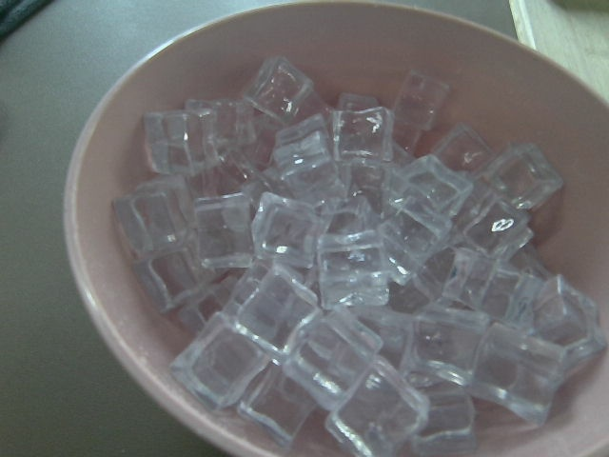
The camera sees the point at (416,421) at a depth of 135 millimeters.
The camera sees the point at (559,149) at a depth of 193 millimeters.
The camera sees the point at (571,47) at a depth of 346 millimeters.
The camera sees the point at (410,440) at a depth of 139 millimeters.
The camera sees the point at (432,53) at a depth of 206 millimeters.
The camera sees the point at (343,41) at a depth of 209 millimeters.
